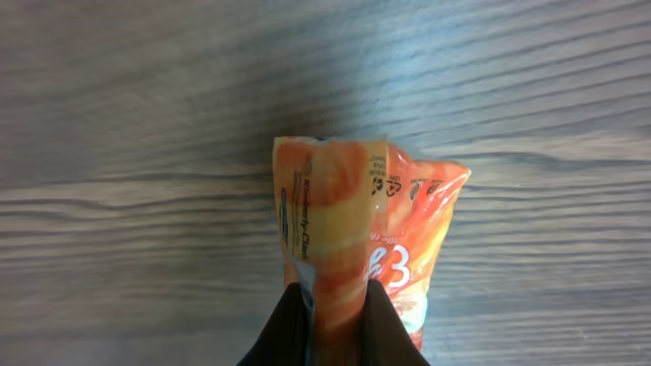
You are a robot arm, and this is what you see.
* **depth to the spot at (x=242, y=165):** 14 centimeters
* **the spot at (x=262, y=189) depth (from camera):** 15 centimeters
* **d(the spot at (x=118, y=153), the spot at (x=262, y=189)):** 7 centimeters
